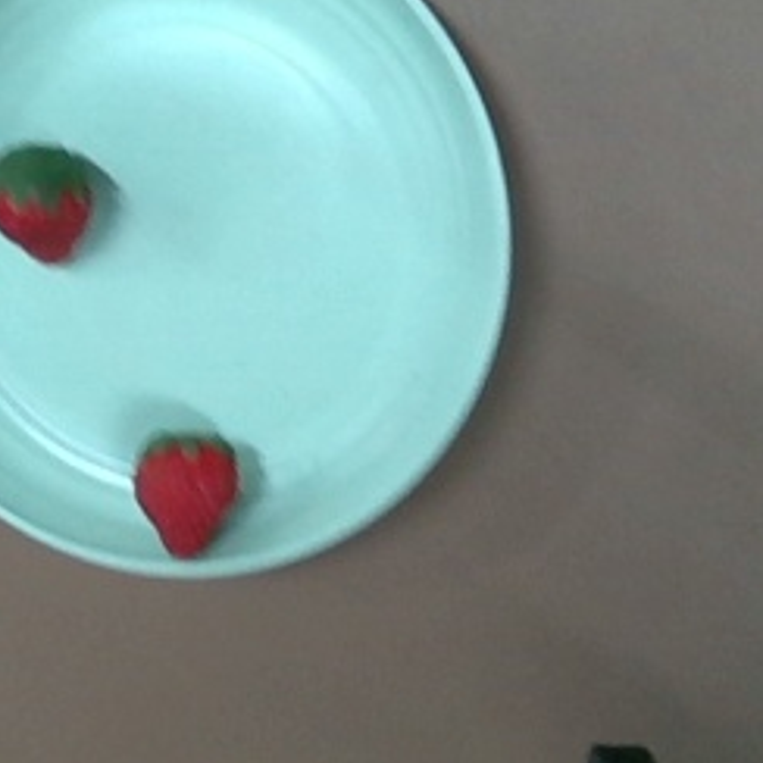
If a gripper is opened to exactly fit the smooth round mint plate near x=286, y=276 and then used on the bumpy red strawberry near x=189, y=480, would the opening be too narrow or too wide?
too wide
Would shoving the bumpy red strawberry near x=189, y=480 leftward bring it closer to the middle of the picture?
no
